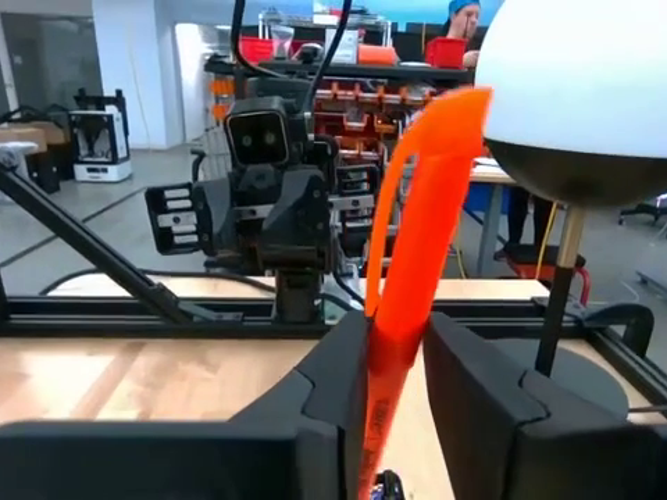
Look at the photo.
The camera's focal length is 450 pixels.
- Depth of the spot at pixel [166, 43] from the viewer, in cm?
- About 491.6 centimeters.
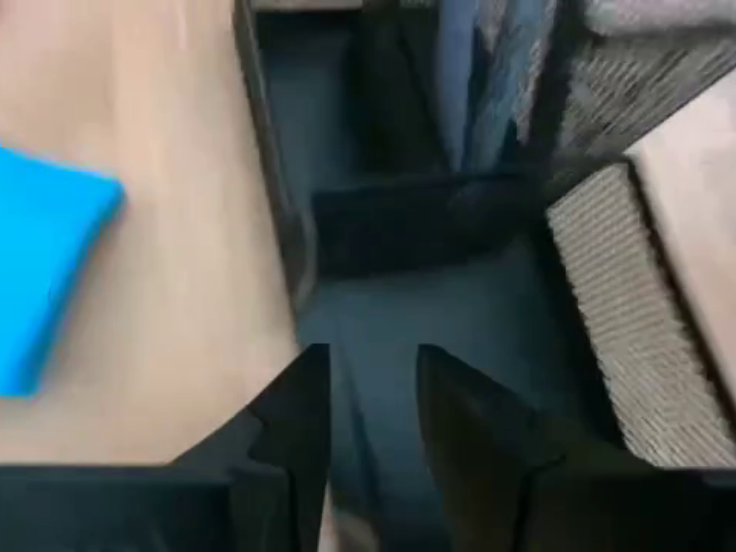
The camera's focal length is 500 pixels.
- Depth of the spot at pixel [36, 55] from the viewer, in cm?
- About 16.6 centimeters.
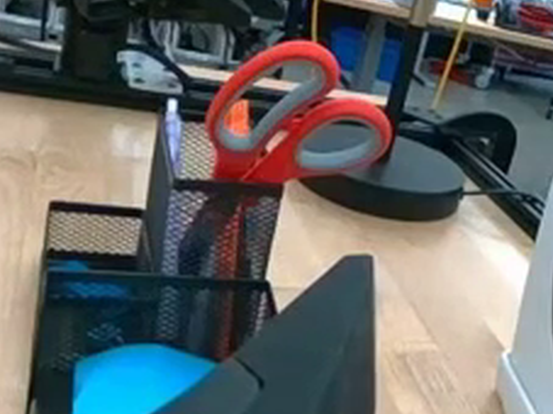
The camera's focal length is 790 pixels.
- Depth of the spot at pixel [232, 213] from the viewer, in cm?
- About 37.5 centimeters.
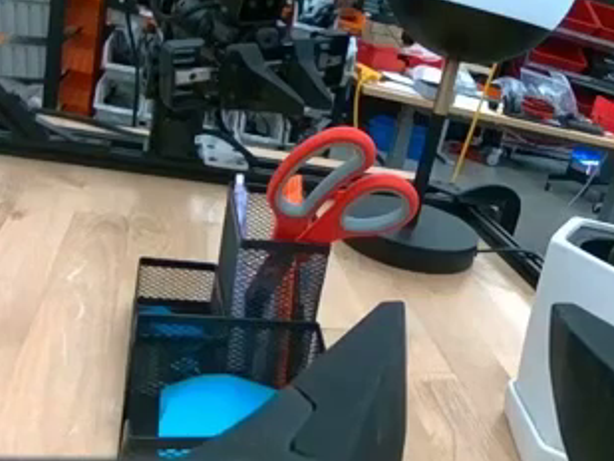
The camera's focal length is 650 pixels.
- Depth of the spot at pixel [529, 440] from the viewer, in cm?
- About 36.9 centimeters.
